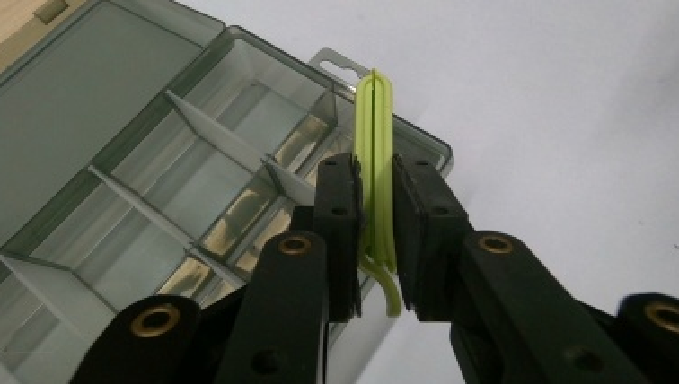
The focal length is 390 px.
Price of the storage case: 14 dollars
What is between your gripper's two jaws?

A yellow-green object

How far away from the viewer does pixel (335,40) sit, in millimeters?

240 mm

I want to know how far the thin yellow-green plastic clip at pixel (376,162) is from the camera. Answer in millimeters.

94 mm

Straight-line distance, pixel (527,223) to the thin yellow-green plastic clip at pixel (376,162), in millimeters?

133 mm

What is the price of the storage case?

14 dollars

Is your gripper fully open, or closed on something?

It is closed on an object held between its jaws.

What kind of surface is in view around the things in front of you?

It is a plain, white or pale grey surface.

From the camera's viewpoint, is pixel (158,15) closer in than the open compartment box at pixel (171,176)? True or false?

False

